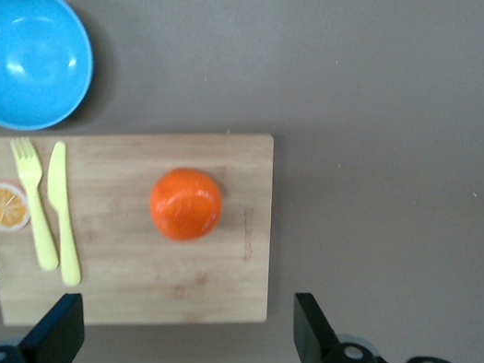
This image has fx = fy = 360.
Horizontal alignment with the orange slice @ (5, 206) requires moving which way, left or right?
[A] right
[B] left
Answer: B
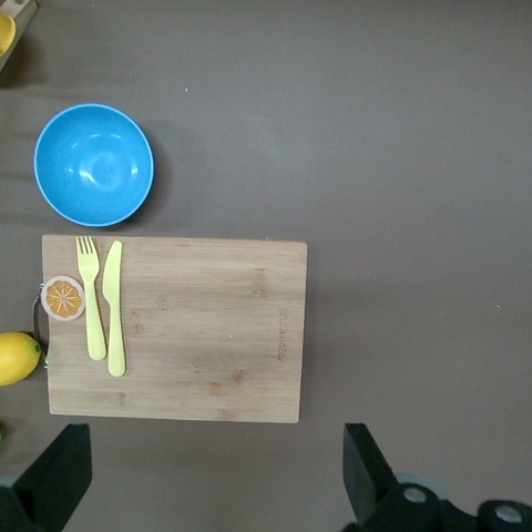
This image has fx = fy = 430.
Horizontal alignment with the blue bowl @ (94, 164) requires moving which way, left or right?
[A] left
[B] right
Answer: A
